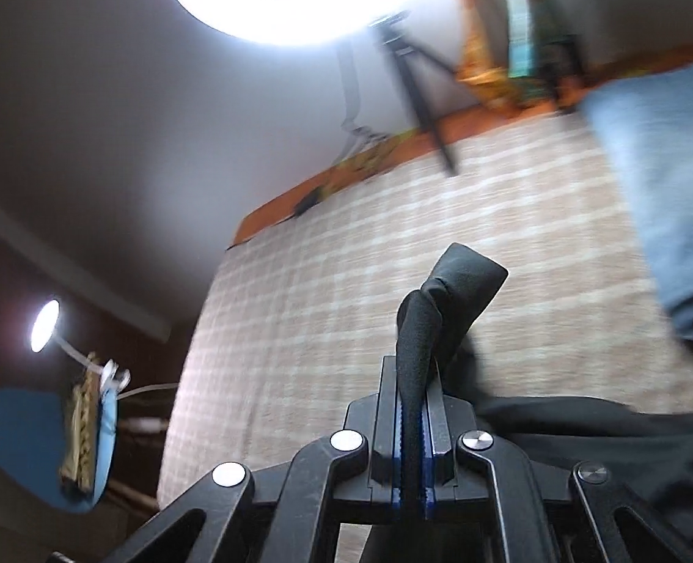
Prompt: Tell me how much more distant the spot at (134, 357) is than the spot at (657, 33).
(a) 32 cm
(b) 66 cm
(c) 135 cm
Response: c

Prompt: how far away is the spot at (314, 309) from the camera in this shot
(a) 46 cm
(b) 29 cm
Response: a

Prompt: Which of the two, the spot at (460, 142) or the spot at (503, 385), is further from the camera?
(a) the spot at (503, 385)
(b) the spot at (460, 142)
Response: b

